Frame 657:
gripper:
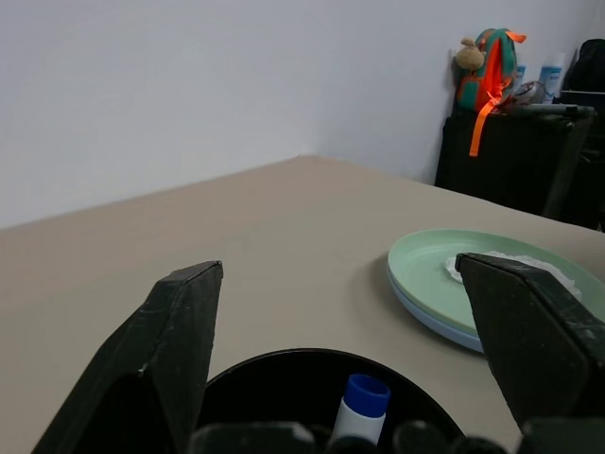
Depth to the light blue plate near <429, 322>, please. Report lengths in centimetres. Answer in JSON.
{"result_cm": 29.1}
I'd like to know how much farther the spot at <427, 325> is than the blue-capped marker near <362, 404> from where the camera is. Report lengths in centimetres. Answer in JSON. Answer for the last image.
{"result_cm": 11.5}
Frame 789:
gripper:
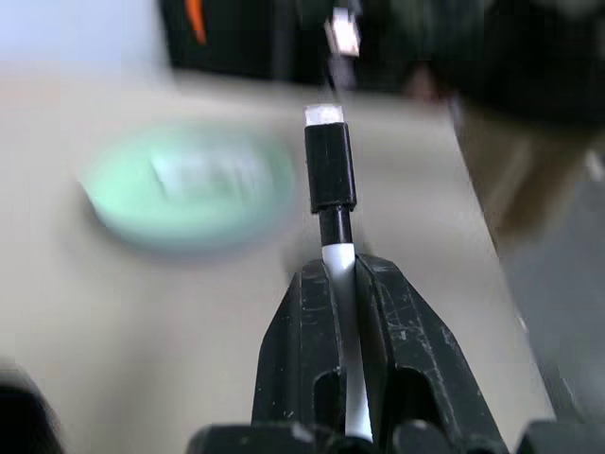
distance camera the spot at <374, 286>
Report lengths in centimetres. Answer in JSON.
{"result_cm": 7.7}
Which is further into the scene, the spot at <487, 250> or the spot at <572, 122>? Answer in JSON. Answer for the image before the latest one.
{"result": "spot at <572, 122>"}
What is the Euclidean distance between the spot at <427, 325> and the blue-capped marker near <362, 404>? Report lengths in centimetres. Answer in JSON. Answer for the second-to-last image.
{"result_cm": 13.4}
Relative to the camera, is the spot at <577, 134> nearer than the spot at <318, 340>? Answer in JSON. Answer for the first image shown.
{"result": false}
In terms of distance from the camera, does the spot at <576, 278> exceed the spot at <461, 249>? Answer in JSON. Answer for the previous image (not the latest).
{"result": false}
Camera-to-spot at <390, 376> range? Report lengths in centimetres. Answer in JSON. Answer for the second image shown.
{"result_cm": 6.0}
